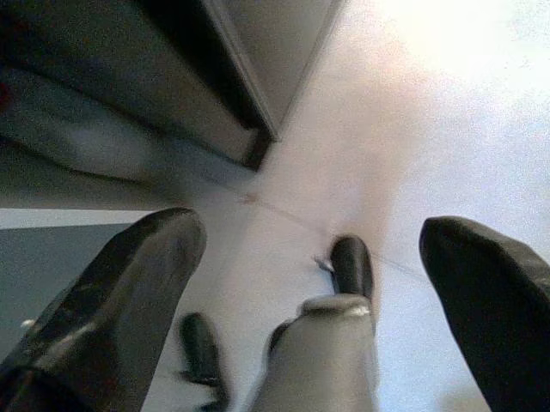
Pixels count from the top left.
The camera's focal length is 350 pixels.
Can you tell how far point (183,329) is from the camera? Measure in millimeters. 675 mm
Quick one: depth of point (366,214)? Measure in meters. 0.662 m
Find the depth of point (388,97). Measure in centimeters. 66.5 cm
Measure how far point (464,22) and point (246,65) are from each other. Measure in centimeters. 53.7 cm
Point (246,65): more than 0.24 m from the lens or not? yep
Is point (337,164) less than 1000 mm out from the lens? yep
